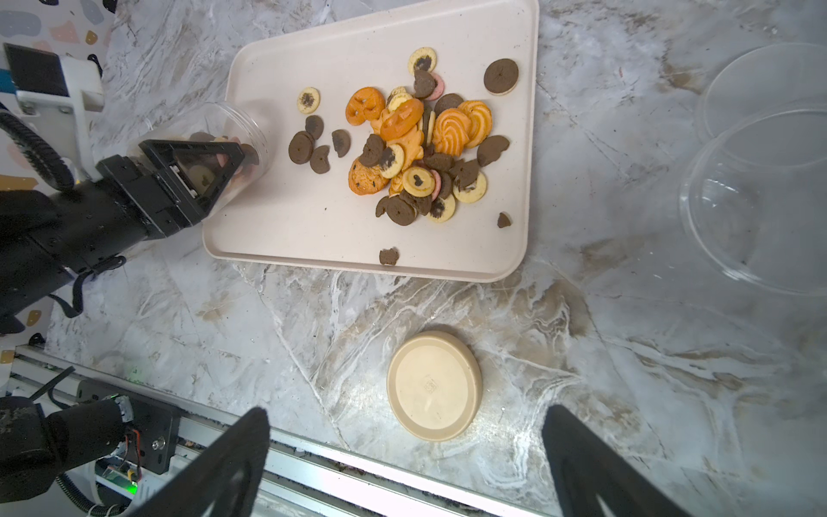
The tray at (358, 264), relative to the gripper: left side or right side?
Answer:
Pretty sure it's left.
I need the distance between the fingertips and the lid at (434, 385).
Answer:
16.2 cm away.
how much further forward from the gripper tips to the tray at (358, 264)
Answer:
The tray at (358, 264) is 20.3 cm ahead.
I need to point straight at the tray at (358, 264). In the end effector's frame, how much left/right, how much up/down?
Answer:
It's 5.3 cm to the left and 5.3 cm down.
